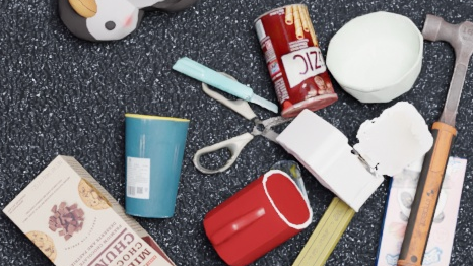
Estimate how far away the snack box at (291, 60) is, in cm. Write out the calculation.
Endpoints: (280, 7), (312, 110)
Actual size ≈ 13.1 cm
Apparent size = √((312 − 280)² + (110 − 7)²) = 108 px
Focal length ≈ 930 px
Depth = focal length × actual size / apparent size = 930 × 13.1 / 108 = 112.8 cm
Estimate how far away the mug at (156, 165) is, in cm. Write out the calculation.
Endpoints: (157, 116), (147, 218)
Actual size ≈ 12.5 cm
Apparent size = √((157 − 147)² + (218 − 116)²) = 102 px
Depth = focal length × actual size / apparent size = 930 × 12.5 / 102 = 114.0 cm
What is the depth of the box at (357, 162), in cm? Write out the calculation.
Endpoints: (323, 186), (408, 102)
Actual size ≈ 13.8 cm
Apparent size = √((408 − 323)² + (186 − 102)²) = 120 px
Depth = focal length × actual size / apparent size = 930 × 13.8 / 120 = 107.0 cm
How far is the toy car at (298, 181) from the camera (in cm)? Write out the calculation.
Endpoints: (272, 164), (311, 219)
Actual size ≈ 8.3 cm
Apparent size = √((311 − 272)² + (219 − 164)²) = 67 px
Depth = focal length × actual size / apparent size = 930 × 8.3 / 67 = 115.2 cm
